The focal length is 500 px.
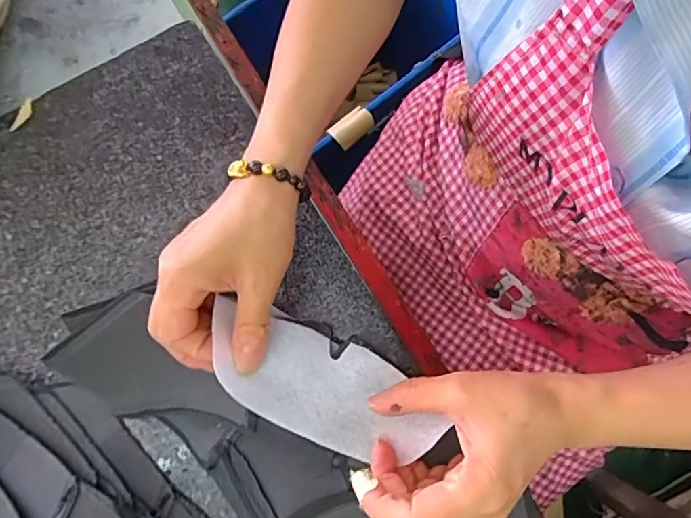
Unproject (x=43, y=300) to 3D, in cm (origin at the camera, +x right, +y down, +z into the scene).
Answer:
(-21.0, 2.8, 37.0)

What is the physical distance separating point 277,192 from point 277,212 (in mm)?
12

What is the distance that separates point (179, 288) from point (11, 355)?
0.549 ft

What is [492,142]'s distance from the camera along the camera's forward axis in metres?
0.332

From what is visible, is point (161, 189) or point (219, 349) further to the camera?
point (161, 189)

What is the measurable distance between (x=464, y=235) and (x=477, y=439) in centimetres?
19.8

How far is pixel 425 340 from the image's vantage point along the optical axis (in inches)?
15.27

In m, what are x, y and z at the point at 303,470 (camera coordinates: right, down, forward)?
(-0.024, 0.129, 0.319)

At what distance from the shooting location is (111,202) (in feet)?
1.245

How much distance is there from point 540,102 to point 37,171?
1.180 feet

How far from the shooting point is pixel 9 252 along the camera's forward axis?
37.9 cm

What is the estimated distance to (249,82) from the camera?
43.5 cm

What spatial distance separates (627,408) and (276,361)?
20.9cm

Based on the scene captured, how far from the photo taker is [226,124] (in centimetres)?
38.4

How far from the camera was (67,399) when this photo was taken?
13.78 inches

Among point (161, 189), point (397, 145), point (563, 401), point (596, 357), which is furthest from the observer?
point (397, 145)

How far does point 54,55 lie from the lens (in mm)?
413

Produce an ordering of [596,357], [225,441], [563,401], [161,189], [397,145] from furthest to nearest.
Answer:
[397,145]
[596,357]
[161,189]
[225,441]
[563,401]

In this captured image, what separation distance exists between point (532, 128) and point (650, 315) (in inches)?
7.20

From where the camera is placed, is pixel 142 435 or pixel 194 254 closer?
pixel 194 254

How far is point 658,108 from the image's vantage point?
212 mm

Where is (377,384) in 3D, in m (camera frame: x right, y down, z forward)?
(0.021, 0.078, 0.319)

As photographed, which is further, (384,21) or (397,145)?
(397,145)
